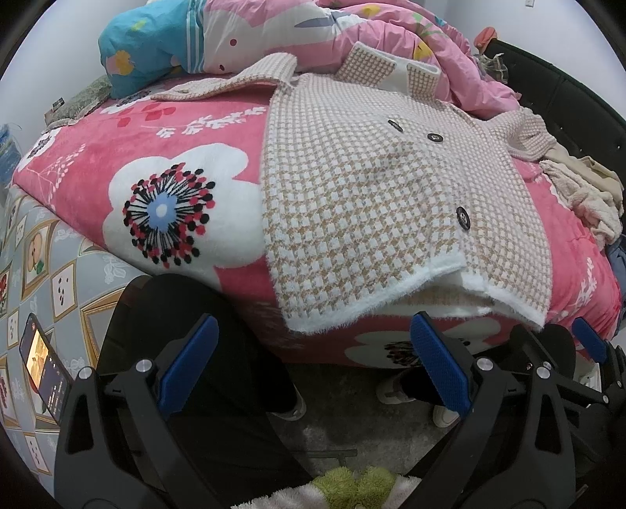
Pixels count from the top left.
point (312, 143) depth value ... 10.6 in
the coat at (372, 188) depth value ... 9.0 in
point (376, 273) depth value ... 8.1 in
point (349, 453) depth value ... 18.1 in
